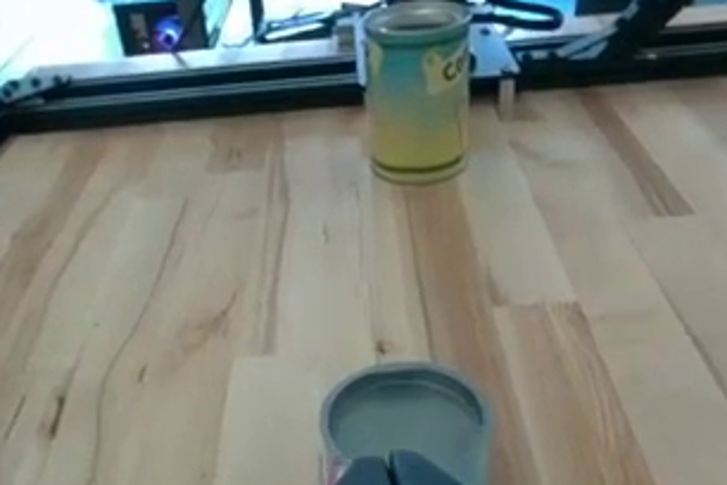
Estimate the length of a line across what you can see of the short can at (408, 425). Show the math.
Real size: about 6.4 cm
Opposite edges: (321, 421), (489, 429)
Size in pixels = sqrt((489 - 321)^2 + (429 - 421)^2) = 168 px
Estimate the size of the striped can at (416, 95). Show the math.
Real size: about 11.4 cm
Opposite edges: (416, 1), (416, 181)
Size in pixels = 181 - 1 = 180 px
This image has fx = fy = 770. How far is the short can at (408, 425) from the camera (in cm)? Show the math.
Distance from the camera = focal length * real size / size in pixels = 770 * 6.4 / 168 = 29.3 cm
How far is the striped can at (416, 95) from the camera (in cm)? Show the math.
Distance from the camera = focal length * real size / size in pixels = 770 * 11.4 / 180 = 48.8 cm
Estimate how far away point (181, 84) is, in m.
0.676
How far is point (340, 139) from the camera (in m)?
0.581
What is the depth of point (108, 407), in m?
0.363
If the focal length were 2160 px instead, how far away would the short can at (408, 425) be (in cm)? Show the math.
Distance from the camera = focal length * real size / size in pixels = 2160 * 6.4 / 168 = 82.3 cm
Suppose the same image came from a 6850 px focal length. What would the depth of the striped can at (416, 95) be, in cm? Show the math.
Distance from the camera = focal length * real size / size in pixels = 6850 * 11.4 / 180 = 433.8 cm
